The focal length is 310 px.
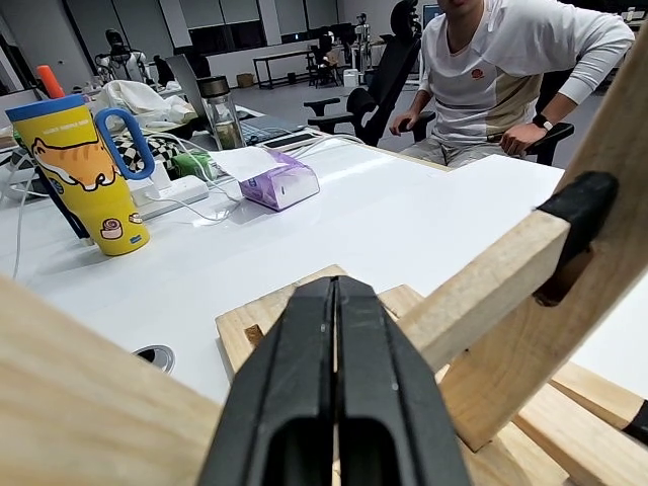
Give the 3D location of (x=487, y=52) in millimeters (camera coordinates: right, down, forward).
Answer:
(502, -684, 985)

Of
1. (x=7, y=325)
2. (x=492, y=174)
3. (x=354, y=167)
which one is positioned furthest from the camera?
(x=354, y=167)

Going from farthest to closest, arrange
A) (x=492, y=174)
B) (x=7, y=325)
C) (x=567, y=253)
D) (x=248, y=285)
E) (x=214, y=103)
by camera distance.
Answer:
(x=214, y=103)
(x=492, y=174)
(x=248, y=285)
(x=567, y=253)
(x=7, y=325)

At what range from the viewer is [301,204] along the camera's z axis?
481mm

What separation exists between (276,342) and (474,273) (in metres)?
0.060

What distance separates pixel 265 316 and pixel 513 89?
1.191 meters

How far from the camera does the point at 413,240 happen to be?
35.7 centimetres

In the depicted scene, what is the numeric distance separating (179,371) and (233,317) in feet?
0.197

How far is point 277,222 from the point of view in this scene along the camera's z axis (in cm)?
44.5

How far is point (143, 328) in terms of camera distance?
304 mm

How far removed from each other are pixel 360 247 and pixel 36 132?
40.1 cm

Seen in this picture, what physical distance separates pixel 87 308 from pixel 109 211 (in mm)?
151

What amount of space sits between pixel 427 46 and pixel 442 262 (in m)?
1.162

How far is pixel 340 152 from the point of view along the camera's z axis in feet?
2.113

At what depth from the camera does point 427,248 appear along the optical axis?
13.47 inches

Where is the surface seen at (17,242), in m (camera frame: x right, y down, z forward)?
(-0.536, -0.039, 0.521)

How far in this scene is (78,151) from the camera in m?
0.382

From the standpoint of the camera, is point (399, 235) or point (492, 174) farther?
point (492, 174)

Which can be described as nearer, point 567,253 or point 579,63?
point 567,253

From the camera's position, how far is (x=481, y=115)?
110.6 centimetres

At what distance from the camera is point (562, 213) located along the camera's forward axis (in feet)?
0.311

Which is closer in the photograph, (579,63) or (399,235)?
(399,235)

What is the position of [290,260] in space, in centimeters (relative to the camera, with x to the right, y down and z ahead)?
(-4.8, -0.5, 36.0)
